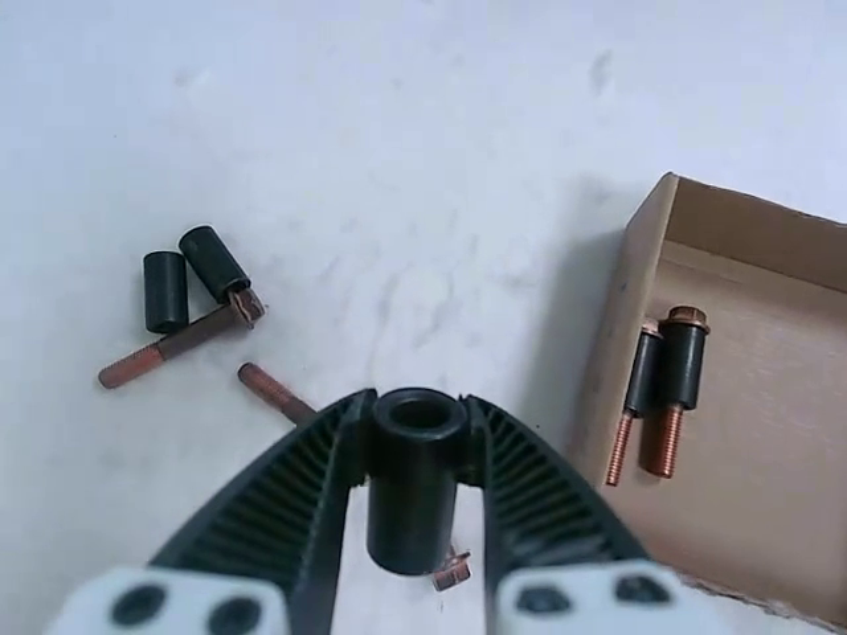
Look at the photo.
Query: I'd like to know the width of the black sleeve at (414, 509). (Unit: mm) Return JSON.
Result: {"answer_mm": 18}
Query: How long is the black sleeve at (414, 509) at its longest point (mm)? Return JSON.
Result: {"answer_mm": 41}
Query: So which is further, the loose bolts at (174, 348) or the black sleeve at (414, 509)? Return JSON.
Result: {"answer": "loose bolts"}
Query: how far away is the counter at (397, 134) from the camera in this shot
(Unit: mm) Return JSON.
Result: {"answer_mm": 303}
